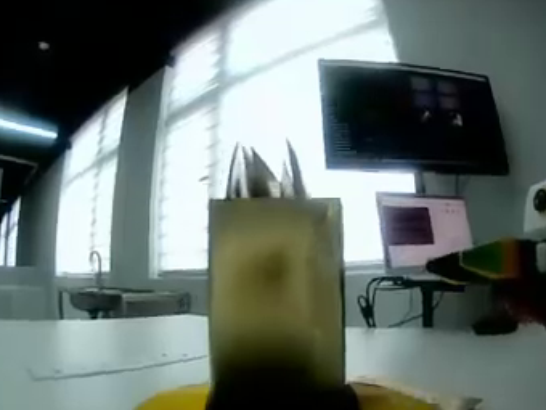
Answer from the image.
Seen from the camera, the point at (362, 277) lies further off than the point at (399, 79) by about 36 centimetres.
The point at (228, 232) sits 9 centimetres from the camera.
The segment joining the point at (228, 232) and the point at (151, 303) has a length of 201 centimetres.
From the lens, the point at (175, 76) is about 294 centimetres away.
A straight line from the point at (175, 76) to the point at (362, 277) would be 249 centimetres long.
Measured from the camera, the point at (488, 262) is 20 centimetres away.
A straight line from the point at (488, 262) to the point at (399, 79) would be 105 centimetres long.
Ranking the point at (151, 303) and the point at (285, 299) by depth, the farther comes out as the point at (151, 303).
